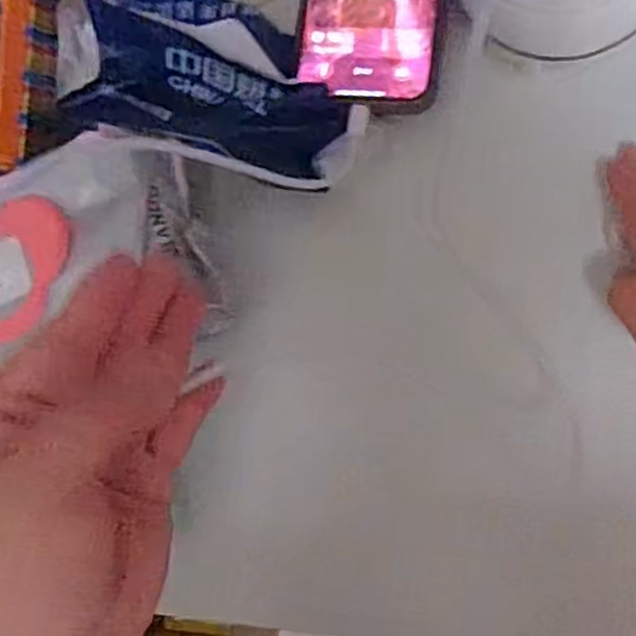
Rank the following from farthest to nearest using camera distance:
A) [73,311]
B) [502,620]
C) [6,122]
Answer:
[6,122] > [502,620] > [73,311]

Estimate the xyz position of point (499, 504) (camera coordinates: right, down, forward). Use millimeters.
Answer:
(105, 109, 377)

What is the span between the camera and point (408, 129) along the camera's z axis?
38.8 centimetres

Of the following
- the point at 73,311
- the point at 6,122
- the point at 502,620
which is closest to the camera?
the point at 73,311

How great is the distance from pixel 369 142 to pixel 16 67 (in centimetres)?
18.1

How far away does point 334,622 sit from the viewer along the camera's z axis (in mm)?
359

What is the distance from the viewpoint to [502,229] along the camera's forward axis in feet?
1.278

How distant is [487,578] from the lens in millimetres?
368

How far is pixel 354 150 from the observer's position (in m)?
0.387

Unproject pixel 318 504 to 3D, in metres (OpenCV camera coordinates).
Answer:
(0.001, 0.106, 0.384)

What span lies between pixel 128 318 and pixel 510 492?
236 millimetres

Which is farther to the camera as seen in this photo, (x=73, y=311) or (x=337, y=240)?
(x=337, y=240)

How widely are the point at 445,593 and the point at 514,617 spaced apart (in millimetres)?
42

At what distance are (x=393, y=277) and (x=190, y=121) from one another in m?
0.136

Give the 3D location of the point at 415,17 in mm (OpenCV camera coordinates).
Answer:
(56, -161, 387)

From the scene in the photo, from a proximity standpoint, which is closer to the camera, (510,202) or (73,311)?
(73,311)

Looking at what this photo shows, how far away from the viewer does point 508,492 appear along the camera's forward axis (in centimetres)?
37.7

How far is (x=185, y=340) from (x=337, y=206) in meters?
0.154

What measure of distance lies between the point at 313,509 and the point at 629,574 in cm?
18.1

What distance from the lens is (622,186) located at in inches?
13.59

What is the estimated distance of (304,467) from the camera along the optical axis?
0.390m

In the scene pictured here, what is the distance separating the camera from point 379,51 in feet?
1.278
